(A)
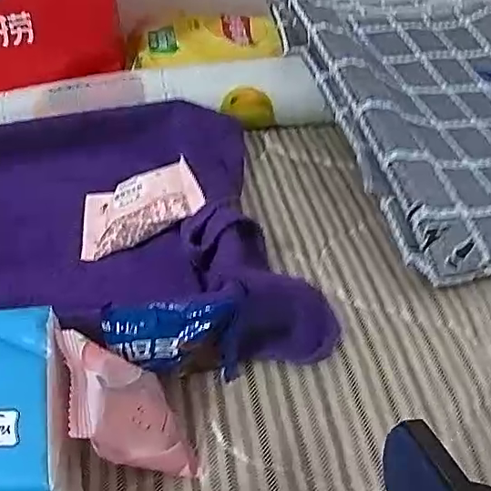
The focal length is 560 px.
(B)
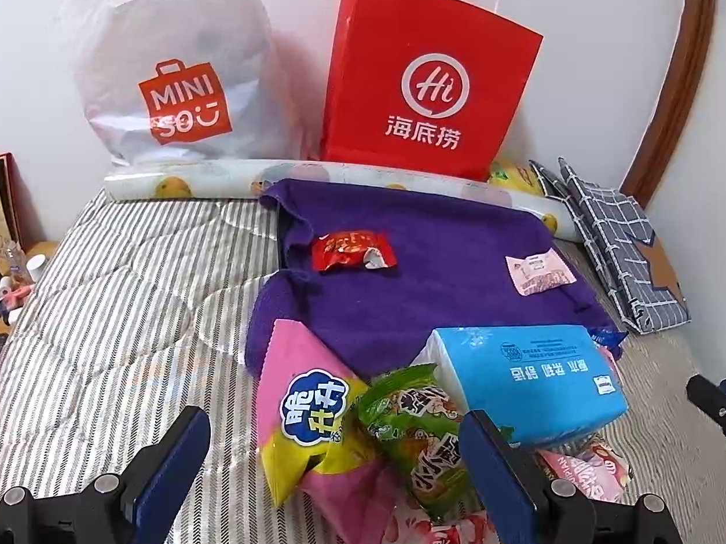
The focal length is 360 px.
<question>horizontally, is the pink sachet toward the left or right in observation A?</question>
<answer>Left.</answer>
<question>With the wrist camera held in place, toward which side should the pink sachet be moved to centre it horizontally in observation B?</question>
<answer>Left.</answer>
